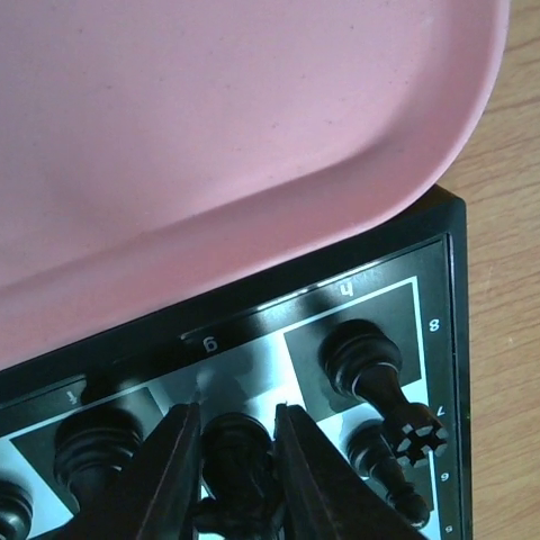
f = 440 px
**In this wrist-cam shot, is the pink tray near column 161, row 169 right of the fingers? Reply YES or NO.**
NO

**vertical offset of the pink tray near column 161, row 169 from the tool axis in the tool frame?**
Move the gripper 53 millimeters up.

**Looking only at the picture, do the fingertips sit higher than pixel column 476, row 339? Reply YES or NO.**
NO.

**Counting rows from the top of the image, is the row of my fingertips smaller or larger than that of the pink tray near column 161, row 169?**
The row number is larger for the fingertips.

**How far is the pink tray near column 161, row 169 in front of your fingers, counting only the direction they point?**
17 millimeters ahead.

